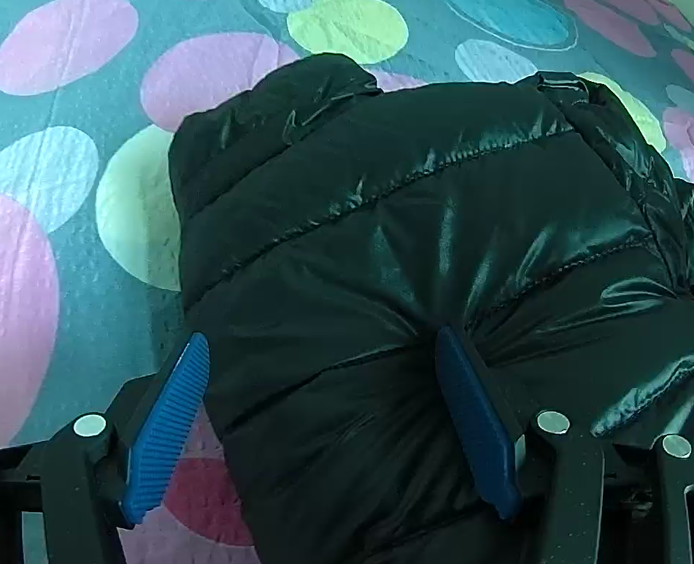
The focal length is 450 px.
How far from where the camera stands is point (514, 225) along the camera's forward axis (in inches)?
4.79

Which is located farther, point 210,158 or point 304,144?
point 210,158

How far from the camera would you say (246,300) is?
4.97 inches

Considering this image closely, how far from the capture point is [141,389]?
0.087 metres

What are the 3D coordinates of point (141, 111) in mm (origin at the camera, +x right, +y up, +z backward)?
(-125, 101, -239)

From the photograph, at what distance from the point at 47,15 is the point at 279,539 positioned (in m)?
0.418

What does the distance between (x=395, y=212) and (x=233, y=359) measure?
0.062 meters

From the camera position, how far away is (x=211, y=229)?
142 millimetres

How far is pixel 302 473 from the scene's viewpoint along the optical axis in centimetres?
10.5

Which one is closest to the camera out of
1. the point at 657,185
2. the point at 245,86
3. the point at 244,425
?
the point at 244,425

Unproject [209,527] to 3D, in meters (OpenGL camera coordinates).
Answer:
(-0.048, -0.092, -0.143)

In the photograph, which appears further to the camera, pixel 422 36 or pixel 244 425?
pixel 422 36

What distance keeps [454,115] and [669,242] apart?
0.296 ft

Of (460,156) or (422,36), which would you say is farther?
(422,36)

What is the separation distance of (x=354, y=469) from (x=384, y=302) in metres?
0.045

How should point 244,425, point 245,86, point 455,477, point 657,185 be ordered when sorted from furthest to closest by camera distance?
1. point 245,86
2. point 657,185
3. point 244,425
4. point 455,477

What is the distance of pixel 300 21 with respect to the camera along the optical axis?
30.3 centimetres

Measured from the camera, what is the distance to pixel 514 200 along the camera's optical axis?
4.92 inches

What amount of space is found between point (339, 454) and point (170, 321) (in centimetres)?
11.1

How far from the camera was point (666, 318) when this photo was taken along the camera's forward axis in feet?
0.374

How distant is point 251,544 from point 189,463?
0.039 m

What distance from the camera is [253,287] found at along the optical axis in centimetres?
12.7

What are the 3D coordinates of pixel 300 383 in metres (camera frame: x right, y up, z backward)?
(-0.012, -0.026, -0.114)
